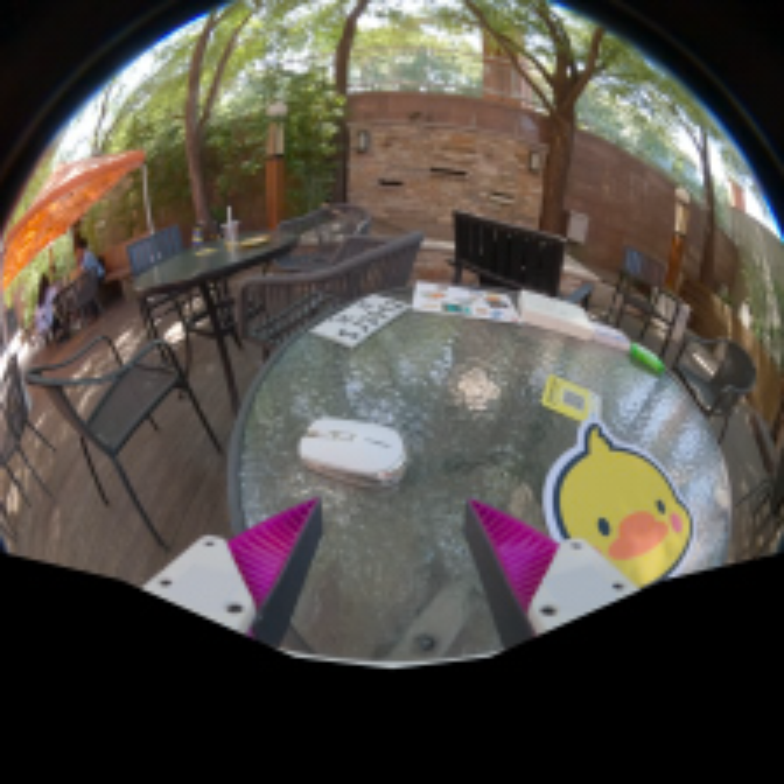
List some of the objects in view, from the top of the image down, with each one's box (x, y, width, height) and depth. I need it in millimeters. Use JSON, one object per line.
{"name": "black metal chair", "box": [452, 210, 115, 88], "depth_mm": 1023}
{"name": "black metal chair", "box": [238, 231, 186, 126], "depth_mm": 831}
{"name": "black and white paper", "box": [312, 294, 98, 52], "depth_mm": 517}
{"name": "green marker", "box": [630, 343, 35, 31], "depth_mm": 478}
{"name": "yellow card", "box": [542, 374, 60, 46], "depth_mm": 370}
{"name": "white computer mouse", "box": [298, 416, 108, 70], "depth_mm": 264}

